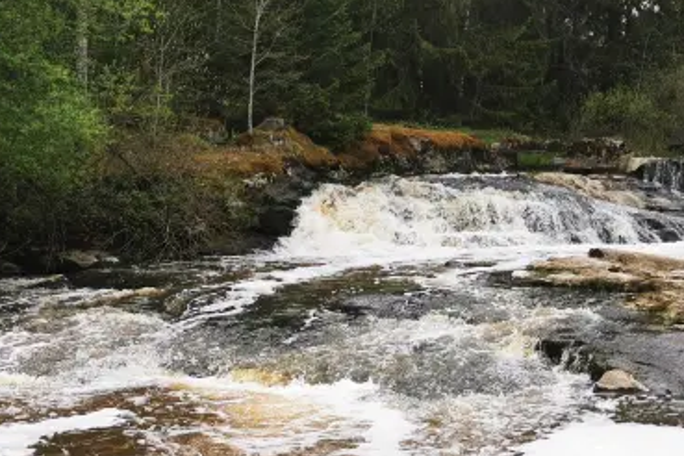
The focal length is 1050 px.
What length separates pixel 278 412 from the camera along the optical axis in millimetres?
8792

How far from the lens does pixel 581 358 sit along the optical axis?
990cm

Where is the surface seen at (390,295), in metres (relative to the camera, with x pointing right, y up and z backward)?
(0.63, -0.88, -13.49)

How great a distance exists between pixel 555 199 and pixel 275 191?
18.2 feet

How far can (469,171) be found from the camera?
1008 inches

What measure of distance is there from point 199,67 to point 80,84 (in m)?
5.34

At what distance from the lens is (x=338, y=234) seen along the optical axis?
19.6 meters

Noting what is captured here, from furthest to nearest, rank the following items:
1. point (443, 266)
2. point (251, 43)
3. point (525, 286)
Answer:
1. point (251, 43)
2. point (443, 266)
3. point (525, 286)

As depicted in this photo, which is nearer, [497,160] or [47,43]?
[47,43]

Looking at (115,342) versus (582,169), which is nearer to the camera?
(115,342)

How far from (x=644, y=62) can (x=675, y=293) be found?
20.4 m

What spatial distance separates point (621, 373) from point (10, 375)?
5742mm

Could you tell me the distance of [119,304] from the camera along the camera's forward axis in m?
13.0

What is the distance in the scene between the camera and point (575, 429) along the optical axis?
316 inches

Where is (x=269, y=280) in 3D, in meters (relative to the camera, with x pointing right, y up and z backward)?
(-1.02, -0.76, -15.02)

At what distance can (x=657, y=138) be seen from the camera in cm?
2864

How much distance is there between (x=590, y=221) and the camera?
806 inches

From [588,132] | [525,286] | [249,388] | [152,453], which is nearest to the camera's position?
[152,453]

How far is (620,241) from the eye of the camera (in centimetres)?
2008

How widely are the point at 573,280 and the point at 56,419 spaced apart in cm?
743

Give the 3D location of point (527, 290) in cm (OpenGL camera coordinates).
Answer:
(241, -81, -1350)

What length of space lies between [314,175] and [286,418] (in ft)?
45.8

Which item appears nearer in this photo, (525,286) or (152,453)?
(152,453)
